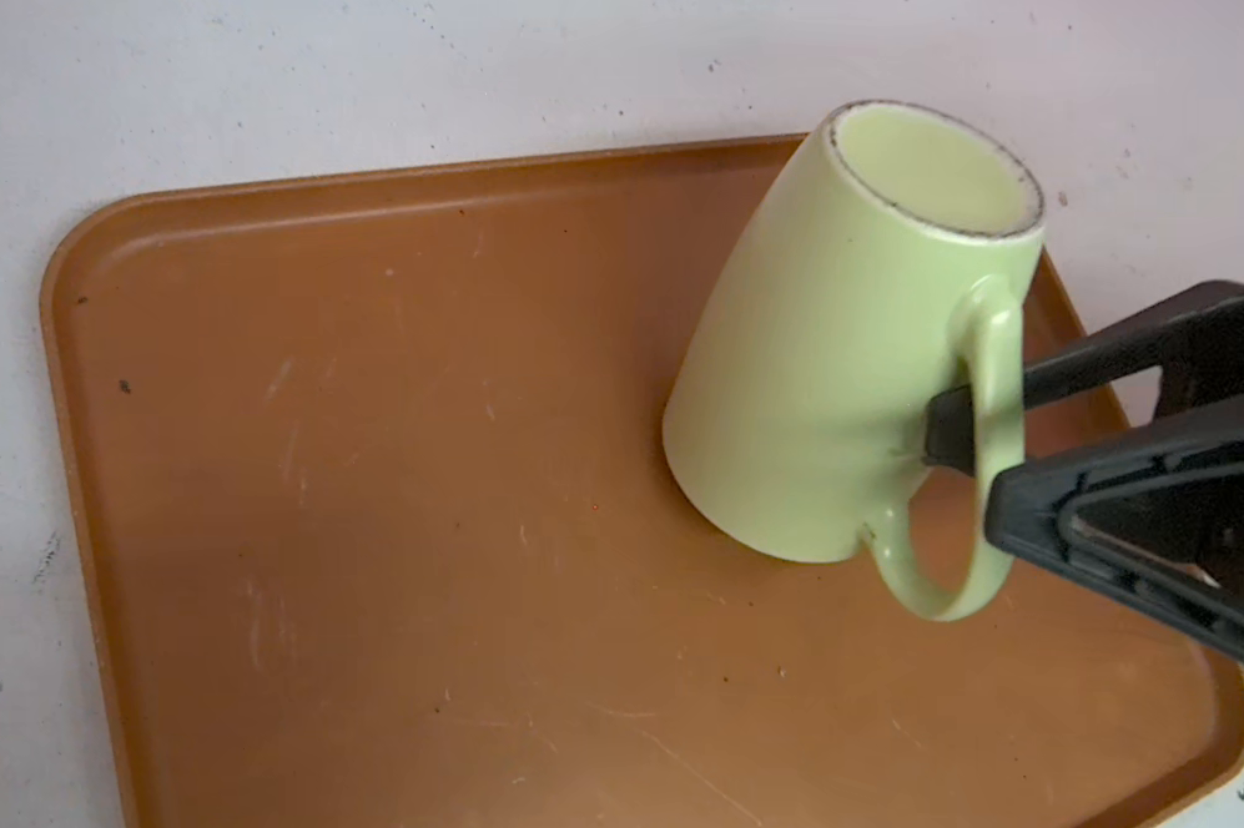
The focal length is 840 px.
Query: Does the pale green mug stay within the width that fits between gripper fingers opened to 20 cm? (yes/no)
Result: Yes
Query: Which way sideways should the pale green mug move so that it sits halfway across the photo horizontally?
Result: Left
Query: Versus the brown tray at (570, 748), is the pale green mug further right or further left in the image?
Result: Right
